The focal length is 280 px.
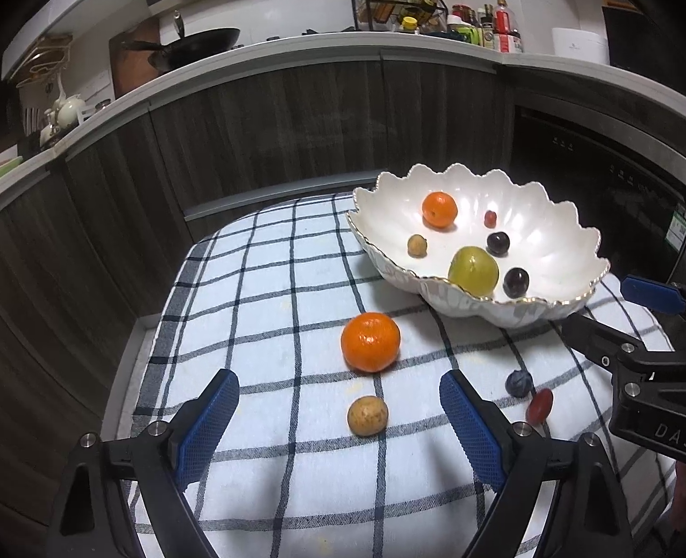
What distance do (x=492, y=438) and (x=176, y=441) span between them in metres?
0.093

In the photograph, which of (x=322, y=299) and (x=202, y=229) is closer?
(x=322, y=299)

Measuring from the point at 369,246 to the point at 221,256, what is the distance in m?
0.228

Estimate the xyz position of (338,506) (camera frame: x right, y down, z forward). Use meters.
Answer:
(-0.002, 0.133, 0.123)

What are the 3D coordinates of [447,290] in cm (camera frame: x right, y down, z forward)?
(6.9, 0.7, 17.3)

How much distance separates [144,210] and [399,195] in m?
0.710

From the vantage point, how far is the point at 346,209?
41.4 cm

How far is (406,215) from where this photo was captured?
13.75 inches

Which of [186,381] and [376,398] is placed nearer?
[376,398]

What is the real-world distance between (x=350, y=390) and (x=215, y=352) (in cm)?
12.6

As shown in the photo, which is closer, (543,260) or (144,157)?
(543,260)

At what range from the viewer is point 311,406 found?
18.1 cm

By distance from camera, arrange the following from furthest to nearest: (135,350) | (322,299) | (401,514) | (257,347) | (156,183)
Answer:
1. (135,350)
2. (156,183)
3. (322,299)
4. (257,347)
5. (401,514)

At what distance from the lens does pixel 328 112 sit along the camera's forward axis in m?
0.597

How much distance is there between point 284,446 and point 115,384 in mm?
883

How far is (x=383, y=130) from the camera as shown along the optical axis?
648mm

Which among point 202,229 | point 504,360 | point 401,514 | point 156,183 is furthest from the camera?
point 202,229

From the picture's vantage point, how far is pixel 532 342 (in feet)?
0.653

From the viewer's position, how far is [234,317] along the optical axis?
0.255 meters

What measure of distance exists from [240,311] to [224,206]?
53.9 centimetres

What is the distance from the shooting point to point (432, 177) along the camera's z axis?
36.3 cm

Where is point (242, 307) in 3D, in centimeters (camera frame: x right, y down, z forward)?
(-10.3, 2.8, 26.7)

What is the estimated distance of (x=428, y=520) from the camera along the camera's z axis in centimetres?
10.8
